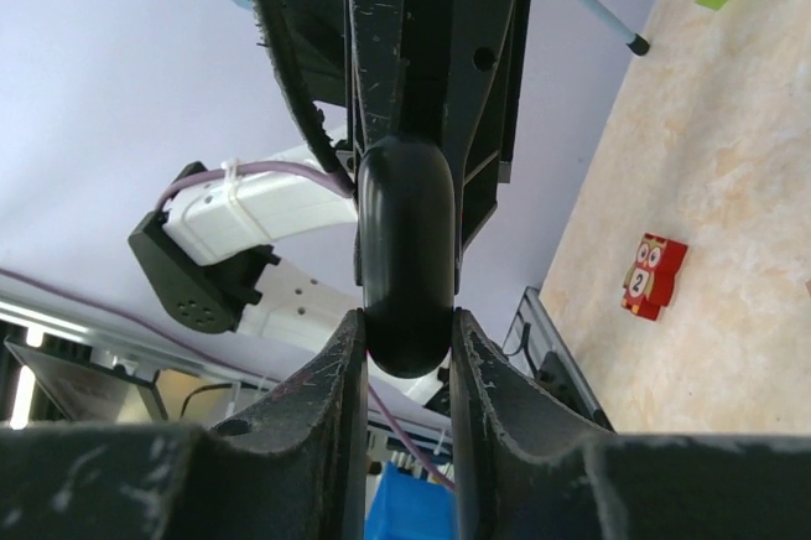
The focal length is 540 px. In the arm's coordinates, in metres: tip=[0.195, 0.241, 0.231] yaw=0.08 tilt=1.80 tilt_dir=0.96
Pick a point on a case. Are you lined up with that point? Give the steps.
Case: pixel (406, 243)
Going straight down, the gripper lands: right of the image
Error right in the image ≈ 0.022 m, after correcting for the viewing angle (in raw pixels, the point is left of the landing spot)
Error up in the image ≈ -0.014 m
Image right, in the arm's axes = (cos(yaw), sin(yaw)) = (cos(0.08), sin(0.08)) = (0.997, 0.080)
Image up, in the arm's axes = (-sin(yaw), cos(yaw)) = (-0.080, 0.997)
Move = error right × image right + error up × image up = 0.022 × (0.997, 0.080) + (-0.014) × (-0.080, 0.997) = (0.023, -0.012) m
New position = tip + move = (0.195, 0.241) + (0.023, -0.012) = (0.218, 0.229) m
Distance to move = √(0.023² + (-0.012)²) = 0.026 m
Lined up (within 0.02 m)? 0.026 ≥ 0.02, so no
